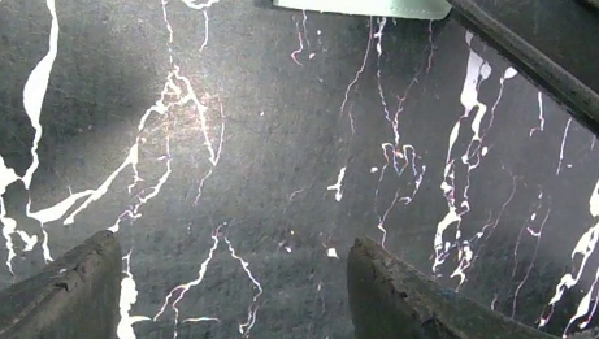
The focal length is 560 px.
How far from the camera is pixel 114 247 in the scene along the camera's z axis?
0.445ft

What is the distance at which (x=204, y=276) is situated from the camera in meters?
0.23

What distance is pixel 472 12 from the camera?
18.9cm

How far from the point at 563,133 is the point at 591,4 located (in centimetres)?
16.8

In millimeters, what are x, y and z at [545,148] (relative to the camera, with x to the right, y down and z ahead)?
(135, -11, 326)

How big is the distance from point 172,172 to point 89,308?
9.6cm

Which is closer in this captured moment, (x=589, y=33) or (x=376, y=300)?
(x=376, y=300)

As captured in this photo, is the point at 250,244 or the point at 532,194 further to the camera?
the point at 532,194

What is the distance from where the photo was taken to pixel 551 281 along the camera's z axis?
0.38 m

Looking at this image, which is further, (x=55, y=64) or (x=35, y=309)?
(x=55, y=64)

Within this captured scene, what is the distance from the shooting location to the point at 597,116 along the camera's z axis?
0.17 meters

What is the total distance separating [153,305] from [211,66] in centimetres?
9.8

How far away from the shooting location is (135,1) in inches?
6.90

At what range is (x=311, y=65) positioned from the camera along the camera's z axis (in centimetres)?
22.1

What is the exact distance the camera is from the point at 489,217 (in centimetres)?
32.0

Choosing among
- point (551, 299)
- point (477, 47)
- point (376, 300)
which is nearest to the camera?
point (376, 300)

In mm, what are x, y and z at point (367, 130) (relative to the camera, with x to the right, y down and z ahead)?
(28, -17, 249)

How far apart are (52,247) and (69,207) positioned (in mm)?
16

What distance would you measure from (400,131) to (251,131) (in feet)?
0.25

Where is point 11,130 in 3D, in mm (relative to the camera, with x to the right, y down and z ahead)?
(-90, -12, 167)

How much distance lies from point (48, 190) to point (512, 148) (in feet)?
0.77

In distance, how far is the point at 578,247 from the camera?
0.39 metres

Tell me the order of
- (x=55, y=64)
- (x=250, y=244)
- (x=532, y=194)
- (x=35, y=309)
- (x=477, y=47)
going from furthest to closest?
1. (x=532, y=194)
2. (x=477, y=47)
3. (x=250, y=244)
4. (x=55, y=64)
5. (x=35, y=309)
